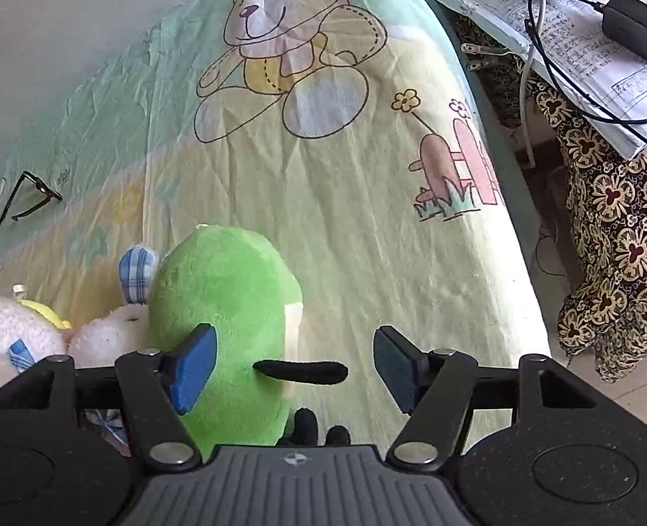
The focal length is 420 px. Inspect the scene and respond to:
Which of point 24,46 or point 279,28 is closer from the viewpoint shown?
point 279,28

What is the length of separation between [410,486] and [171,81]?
16.11 inches

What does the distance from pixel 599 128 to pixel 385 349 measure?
0.306m

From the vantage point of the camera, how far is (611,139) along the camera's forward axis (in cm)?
27.9

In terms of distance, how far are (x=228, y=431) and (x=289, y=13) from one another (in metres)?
0.326

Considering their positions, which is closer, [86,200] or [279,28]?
[279,28]

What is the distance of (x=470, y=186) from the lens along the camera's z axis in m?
0.207

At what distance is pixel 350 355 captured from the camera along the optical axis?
0.671ft

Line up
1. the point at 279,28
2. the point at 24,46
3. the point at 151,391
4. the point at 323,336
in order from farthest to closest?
the point at 24,46 > the point at 279,28 > the point at 323,336 > the point at 151,391

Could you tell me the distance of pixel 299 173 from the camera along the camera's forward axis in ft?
0.836

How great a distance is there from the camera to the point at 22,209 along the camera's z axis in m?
0.438

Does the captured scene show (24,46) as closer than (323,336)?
No

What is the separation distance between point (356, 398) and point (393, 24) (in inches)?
9.75

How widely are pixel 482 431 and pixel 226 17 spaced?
16.17 inches

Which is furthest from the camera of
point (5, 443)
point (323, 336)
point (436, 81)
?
point (436, 81)

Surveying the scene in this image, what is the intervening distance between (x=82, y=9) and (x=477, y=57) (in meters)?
0.481

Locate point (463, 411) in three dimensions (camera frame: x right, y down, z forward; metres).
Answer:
(0.027, 0.028, 0.072)

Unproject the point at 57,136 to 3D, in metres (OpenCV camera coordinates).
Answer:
(-0.358, -0.167, 0.461)

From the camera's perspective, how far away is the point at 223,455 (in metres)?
0.057

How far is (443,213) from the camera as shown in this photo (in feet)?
0.674

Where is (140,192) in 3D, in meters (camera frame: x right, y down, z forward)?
(-0.154, -0.059, 0.325)

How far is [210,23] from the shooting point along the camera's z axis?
1.217 feet

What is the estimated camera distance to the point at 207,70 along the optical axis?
1.118 feet
